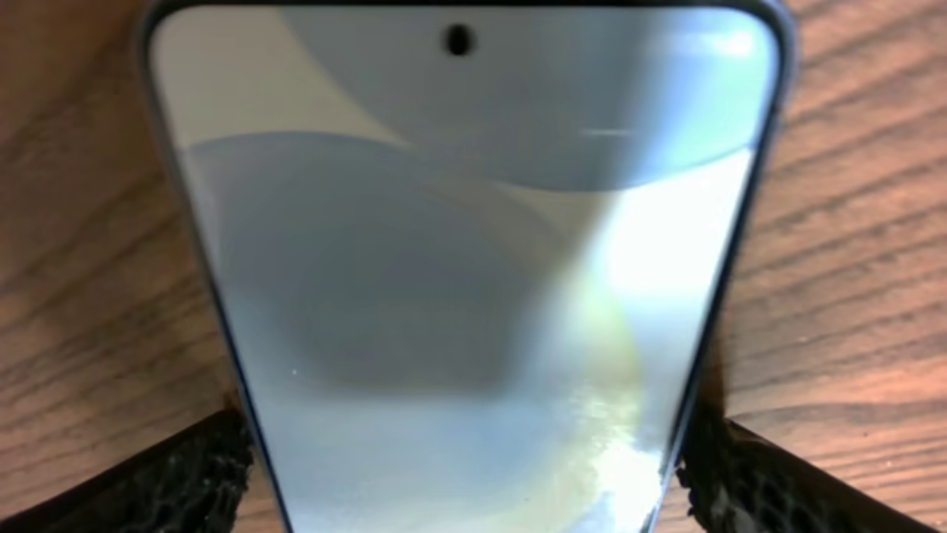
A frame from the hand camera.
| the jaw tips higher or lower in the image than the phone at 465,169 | Lower. |
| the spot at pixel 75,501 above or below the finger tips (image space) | Below. |
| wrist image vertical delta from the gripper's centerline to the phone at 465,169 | Up 56 mm. |
